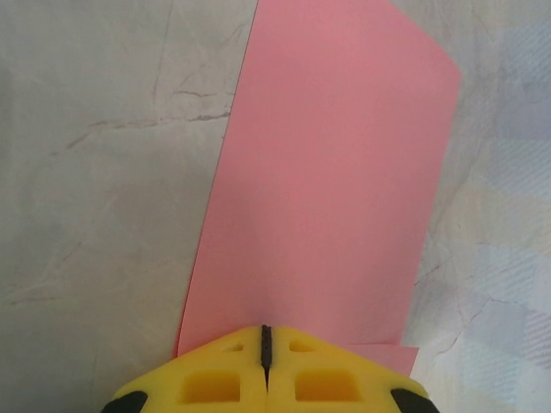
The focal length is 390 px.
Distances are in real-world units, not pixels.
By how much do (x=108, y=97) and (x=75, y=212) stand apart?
0.019 metres

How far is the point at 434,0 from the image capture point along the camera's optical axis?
0.421ft

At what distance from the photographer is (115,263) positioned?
0.219ft

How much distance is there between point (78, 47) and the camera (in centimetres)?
5.7

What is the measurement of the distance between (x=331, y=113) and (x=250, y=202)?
0.110ft

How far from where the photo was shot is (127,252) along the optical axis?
68 mm

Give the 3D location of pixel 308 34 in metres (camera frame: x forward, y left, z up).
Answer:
(0.090, -0.008, 0.040)

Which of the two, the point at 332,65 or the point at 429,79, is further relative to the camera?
the point at 429,79

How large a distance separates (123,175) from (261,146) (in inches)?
1.25

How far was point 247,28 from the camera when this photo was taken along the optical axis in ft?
0.257

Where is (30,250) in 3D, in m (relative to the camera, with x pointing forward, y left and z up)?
(0.057, 0.037, -0.007)

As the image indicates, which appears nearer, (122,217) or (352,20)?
(122,217)

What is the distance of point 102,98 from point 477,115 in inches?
6.28

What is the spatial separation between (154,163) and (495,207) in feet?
0.629

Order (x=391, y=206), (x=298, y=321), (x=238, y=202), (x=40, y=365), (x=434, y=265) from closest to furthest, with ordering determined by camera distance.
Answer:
(x=40, y=365) < (x=238, y=202) < (x=298, y=321) < (x=391, y=206) < (x=434, y=265)

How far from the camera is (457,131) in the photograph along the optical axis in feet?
0.511

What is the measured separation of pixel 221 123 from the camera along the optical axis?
0.255 feet

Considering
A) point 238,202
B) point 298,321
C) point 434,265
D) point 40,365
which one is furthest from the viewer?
point 434,265

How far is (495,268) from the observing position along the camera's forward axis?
0.219 meters

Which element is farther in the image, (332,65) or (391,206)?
(391,206)

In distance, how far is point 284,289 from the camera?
0.323 feet

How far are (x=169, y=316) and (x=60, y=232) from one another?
1.08 inches

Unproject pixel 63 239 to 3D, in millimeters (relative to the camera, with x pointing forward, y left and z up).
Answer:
(60, 34, -5)
